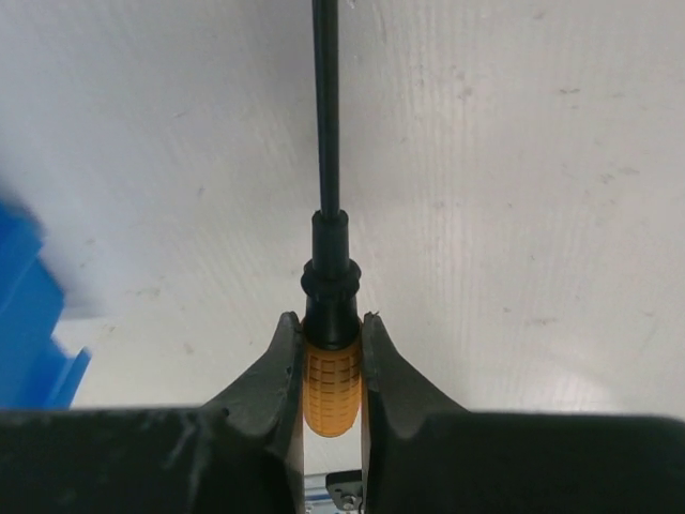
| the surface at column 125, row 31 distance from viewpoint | 14.6 centimeters |
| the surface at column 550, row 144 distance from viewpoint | 18.0 centimeters |
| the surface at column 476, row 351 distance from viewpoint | 27.2 centimeters |
